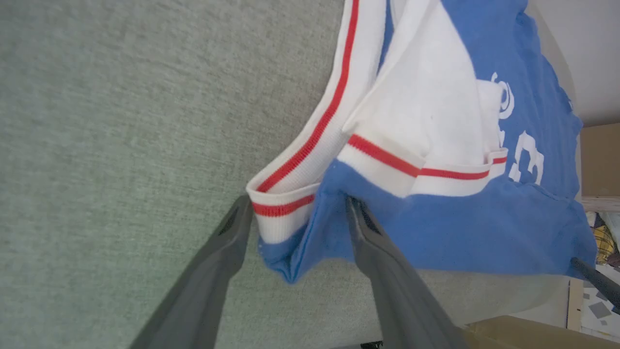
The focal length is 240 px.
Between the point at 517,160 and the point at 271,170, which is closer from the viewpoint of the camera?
the point at 271,170

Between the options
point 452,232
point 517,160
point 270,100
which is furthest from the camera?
point 517,160

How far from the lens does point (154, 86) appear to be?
0.266 ft

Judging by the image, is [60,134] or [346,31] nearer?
[60,134]

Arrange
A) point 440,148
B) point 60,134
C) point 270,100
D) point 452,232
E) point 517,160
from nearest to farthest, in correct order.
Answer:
point 60,134 < point 270,100 < point 440,148 < point 452,232 < point 517,160

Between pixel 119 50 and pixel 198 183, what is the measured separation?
0.051 m

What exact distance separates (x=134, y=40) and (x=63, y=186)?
0.052 m

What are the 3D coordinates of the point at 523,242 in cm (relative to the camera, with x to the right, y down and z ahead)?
(20.4, 7.1, 21.8)

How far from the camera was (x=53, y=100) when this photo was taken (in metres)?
0.069

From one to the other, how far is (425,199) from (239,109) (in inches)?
4.48

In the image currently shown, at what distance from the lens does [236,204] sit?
0.301 ft

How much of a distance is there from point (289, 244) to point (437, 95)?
10.5 centimetres

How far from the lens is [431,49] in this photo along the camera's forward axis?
117 millimetres

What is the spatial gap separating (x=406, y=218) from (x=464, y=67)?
3.43 inches

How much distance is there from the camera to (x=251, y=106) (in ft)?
0.318

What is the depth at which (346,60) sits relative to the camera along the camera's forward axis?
0.111 m

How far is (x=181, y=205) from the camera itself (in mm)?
89

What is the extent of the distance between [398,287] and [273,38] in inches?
3.96

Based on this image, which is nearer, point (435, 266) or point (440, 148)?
point (440, 148)

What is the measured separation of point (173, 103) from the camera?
0.084 metres

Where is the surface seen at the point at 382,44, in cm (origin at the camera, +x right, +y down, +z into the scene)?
(3.6, -5.9, 11.4)

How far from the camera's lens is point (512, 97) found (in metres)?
0.197

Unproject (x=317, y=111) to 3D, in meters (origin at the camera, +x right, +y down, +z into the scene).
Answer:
(0.004, -0.025, 0.108)
